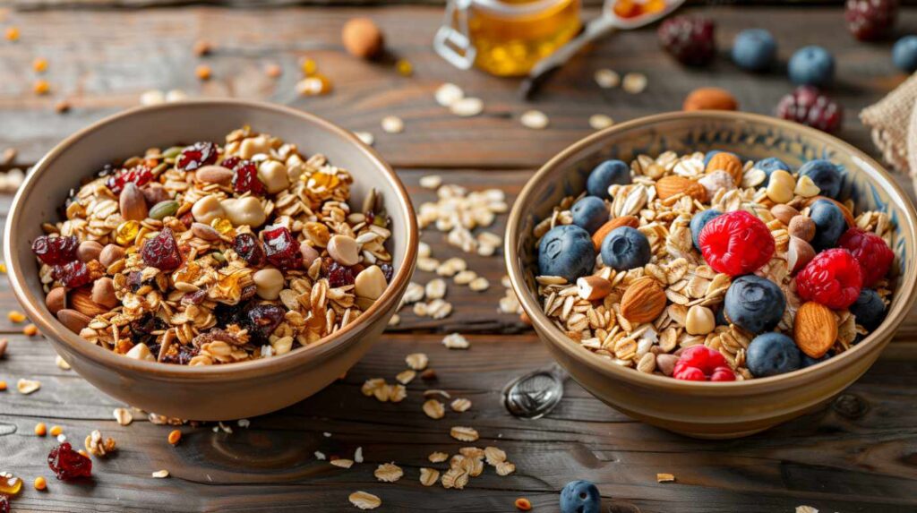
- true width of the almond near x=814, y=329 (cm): 1.2
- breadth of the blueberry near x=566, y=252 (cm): 1.7
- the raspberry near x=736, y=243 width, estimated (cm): 2.1
